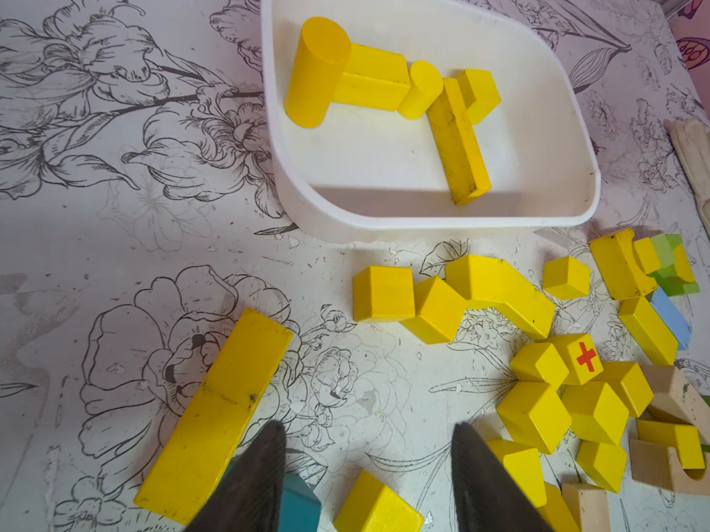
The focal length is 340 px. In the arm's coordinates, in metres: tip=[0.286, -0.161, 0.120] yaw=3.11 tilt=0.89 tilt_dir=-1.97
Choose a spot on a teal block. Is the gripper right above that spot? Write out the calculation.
Teal block: pixel (299, 518)
Where the gripper would land: (292, 411)
Error right in the image ≈ -0.002 m
Error up in the image ≈ -0.038 m
Image right, in the arm's axes = (cos(yaw), sin(yaw)) = (cos(3.11), sin(3.11)) = (-1.000, 0.032)
Image up, in the arm's axes = (-sin(yaw), cos(yaw)) = (-0.032, -1.000)
Move = error right × image right + error up × image up = -0.002 × (-1.000, 0.032) + (-0.038) × (-0.032, -1.000) = (0.003, 0.038) m
Target = tip + move = (0.286, -0.161) + (0.003, 0.038) = (0.289, -0.123) m
Length of the move = √(0.003² + 0.038²) = 0.038 m
Lined up (within 0.02 m)? 0.038 ≥ 0.02, so no
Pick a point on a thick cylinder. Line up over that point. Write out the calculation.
Thick cylinder: pixel (318, 71)
Where the gripper would land: (292, 411)
Error right in the image ≈ -0.009 m (measured parallel to the ground, though from here the point appears right of the landing spot)
Error up in the image ≈ 0.174 m
Image right, in the arm's axes = (cos(yaw), sin(yaw)) = (cos(3.11), sin(3.11)) = (-1.000, 0.032)
Image up, in the arm's axes = (-sin(yaw), cos(yaw)) = (-0.032, -1.000)
Move = error right × image right + error up × image up = -0.009 × (-1.000, 0.032) + 0.174 × (-0.032, -1.000) = (0.003, -0.174) m
Target = tip + move = (0.286, -0.161) + (0.003, -0.174) = (0.289, -0.335) m
Length of the move = √(0.003² + (-0.174)²) = 0.174 m
Lined up to begin with (within 0.02 m)? 0.174 ≥ 0.02, so no
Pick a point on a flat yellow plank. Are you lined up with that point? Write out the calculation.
Flat yellow plank: pixel (219, 413)
Where the gripper would land: (292, 411)
Error right in the image ≈ -0.039 m
Error up in the image ≈ 0.002 m
Image right, in the arm's axes = (cos(yaw), sin(yaw)) = (cos(3.11), sin(3.11)) = (-1.000, 0.032)
Image up, in the arm's axes = (-sin(yaw), cos(yaw)) = (-0.032, -1.000)
Move = error right × image right + error up × image up = -0.039 × (-1.000, 0.032) + 0.002 × (-0.032, -1.000) = (0.039, -0.003) m
Target = tip + move = (0.286, -0.161) + (0.039, -0.003) = (0.325, -0.164) m
Length of the move = √(0.039² + (-0.003)²) = 0.039 m
Lined up (within 0.02 m)? 0.039 ≥ 0.02, so no
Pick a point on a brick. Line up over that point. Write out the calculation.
Brick: pixel (373, 79)
Where the gripper would land: (292, 411)
Error right in the image ≈ 0.034 m
Error up in the image ≈ 0.203 m
Image right, in the arm's axes = (cos(yaw), sin(yaw)) = (cos(3.11), sin(3.11)) = (-1.000, 0.032)
Image up, in the arm's axes = (-sin(yaw), cos(yaw)) = (-0.032, -1.000)
Move = error right × image right + error up × image up = 0.034 × (-1.000, 0.032) + 0.203 × (-0.032, -1.000) = (-0.040, -0.202) m
Target = tip + move = (0.286, -0.161) + (-0.040, -0.202) = (0.246, -0.363) m
Length of the move = √((-0.040)² + (-0.202)²) = 0.206 m
Lined up to begin with (within 0.02 m)? 0.206 ≥ 0.02, so no
